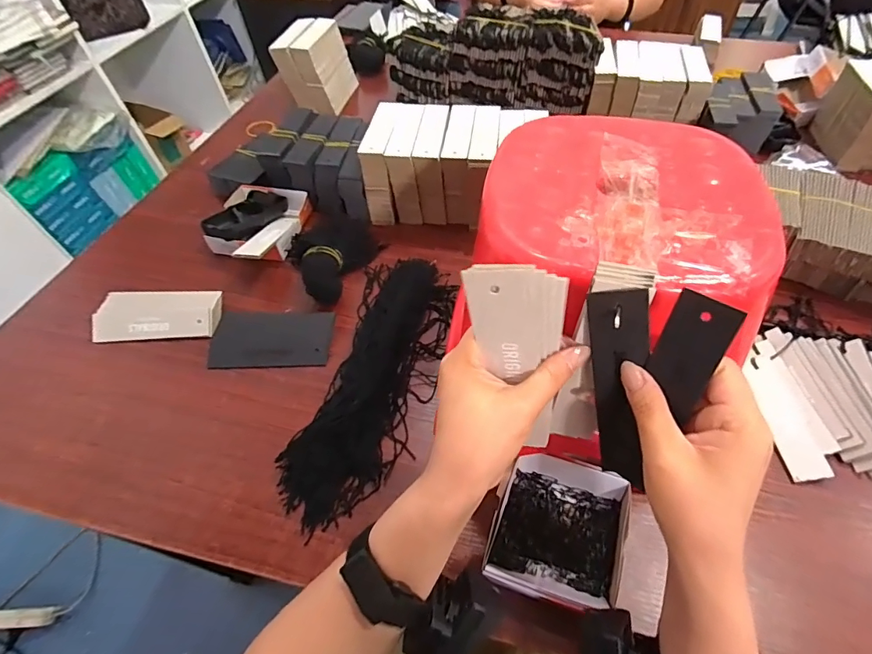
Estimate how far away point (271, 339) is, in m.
0.510
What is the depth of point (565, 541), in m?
0.357
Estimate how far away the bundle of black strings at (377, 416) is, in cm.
46.4
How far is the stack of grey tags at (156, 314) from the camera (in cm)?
52.0
